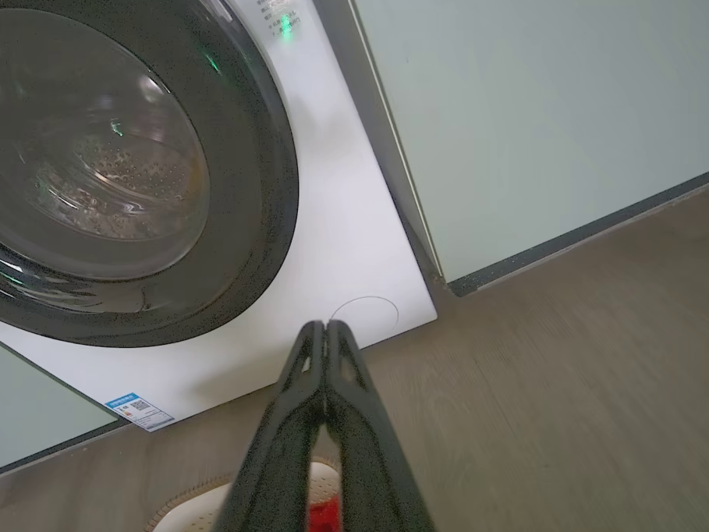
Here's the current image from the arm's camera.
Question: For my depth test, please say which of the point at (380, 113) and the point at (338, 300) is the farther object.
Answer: the point at (338, 300)

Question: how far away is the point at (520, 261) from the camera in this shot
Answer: about 60.8 centimetres

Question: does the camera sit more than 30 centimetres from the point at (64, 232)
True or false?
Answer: true

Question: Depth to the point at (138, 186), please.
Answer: about 42.7 centimetres

